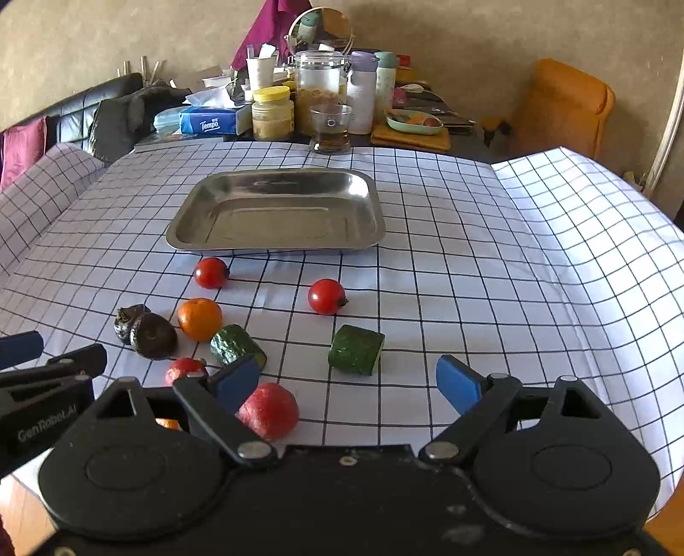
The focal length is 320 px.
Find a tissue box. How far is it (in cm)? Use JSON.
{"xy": [196, 118], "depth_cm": 58.3}
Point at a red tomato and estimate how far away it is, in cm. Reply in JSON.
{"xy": [326, 296], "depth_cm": 28.6}
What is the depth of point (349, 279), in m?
0.338
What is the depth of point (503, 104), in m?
1.398
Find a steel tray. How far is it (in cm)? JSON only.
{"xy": [307, 207], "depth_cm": 43.5}
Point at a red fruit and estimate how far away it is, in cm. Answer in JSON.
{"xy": [184, 365], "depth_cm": 21.3}
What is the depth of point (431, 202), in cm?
47.0
